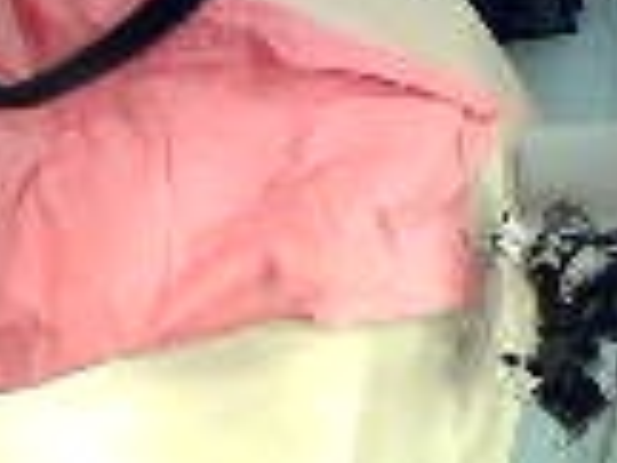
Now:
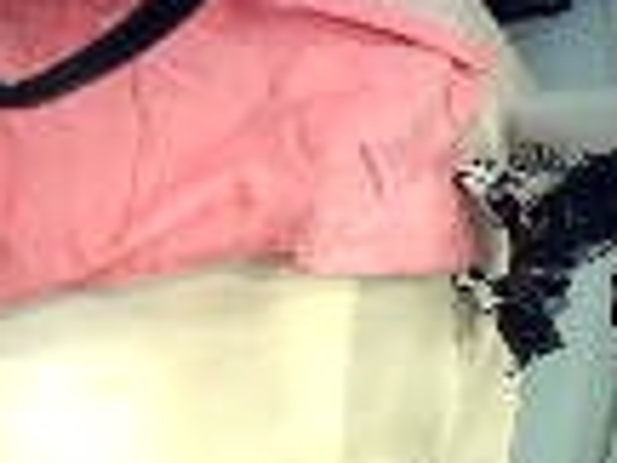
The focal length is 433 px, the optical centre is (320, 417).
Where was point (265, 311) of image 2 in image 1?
[281, 364]
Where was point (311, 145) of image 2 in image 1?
[333, 209]
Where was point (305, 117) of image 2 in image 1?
[328, 180]
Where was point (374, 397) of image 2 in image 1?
[379, 436]
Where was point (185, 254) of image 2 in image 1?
[215, 326]
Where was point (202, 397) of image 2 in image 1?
[221, 446]
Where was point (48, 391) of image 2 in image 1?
[81, 446]
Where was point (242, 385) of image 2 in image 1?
[258, 433]
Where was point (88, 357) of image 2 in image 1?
[118, 413]
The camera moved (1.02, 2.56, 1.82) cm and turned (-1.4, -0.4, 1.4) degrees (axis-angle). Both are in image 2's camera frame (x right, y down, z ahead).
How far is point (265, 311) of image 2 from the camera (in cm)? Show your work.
Match in image 1: (281, 364)
Lens distortion: small
Without the rotation = (281, 364) rotated by (1.4, 0.4, -1.4) degrees = (283, 354)
Shift in y = 354 - 311 = 43 px
Pixels from centre = 354 - 417 = -63 px
Depth = (focal length × move down - pixels from centre × move ahead) / shift = (433 × 2.56 - (-63) × 1.82) / 43 = (1108.48 - (-114.66)) / 43 = 1223.14 / 43 = 28.4 cm
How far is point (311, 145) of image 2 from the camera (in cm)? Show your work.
Match in image 1: (333, 209)
Lens distortion: too large to triangulate
Depth by eye ≈ 20.5 cm
